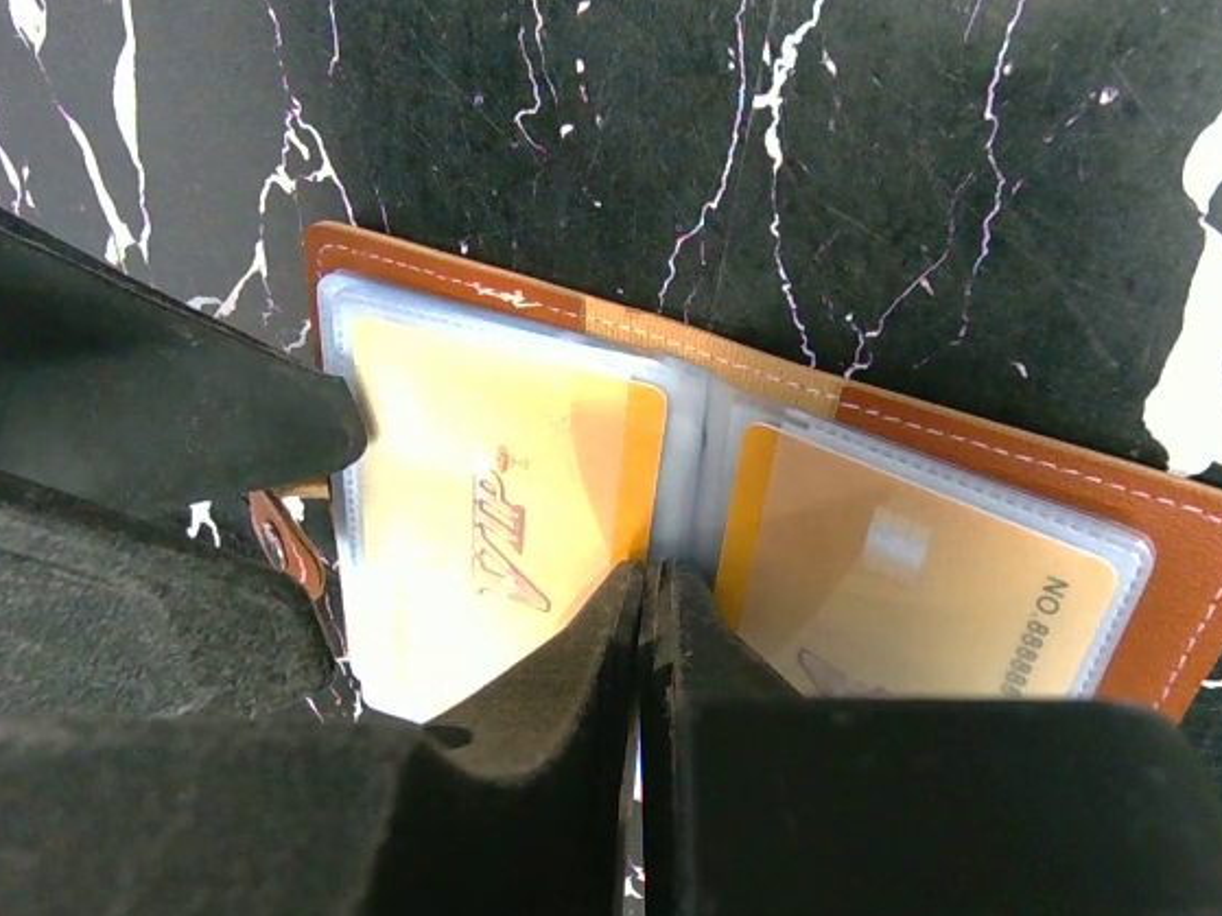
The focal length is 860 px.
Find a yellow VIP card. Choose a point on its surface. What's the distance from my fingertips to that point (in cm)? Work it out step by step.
Where the fingertips would meet: pixel (647, 575), depth ≈ 14.9 cm
Yellow VIP card: pixel (875, 584), depth ≈ 12.4 cm
Ahead = object depth - fingertip depth = 12.4 - 14.9 = -2.5 cm
Right of the fingertips ≈ 3.4 cm
Down from the fingertips ≈ -0.1 cm
Total distance = sqrt(ahead^2 + right^2 + down^2) = sqrt((-2.5)^2 + 3.4^2 + (-0.1)^2) = 4.2 cm
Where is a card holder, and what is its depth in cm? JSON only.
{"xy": [1209, 545], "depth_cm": 10.6}
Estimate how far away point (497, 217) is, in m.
0.14
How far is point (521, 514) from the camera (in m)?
0.15
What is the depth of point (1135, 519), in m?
0.11
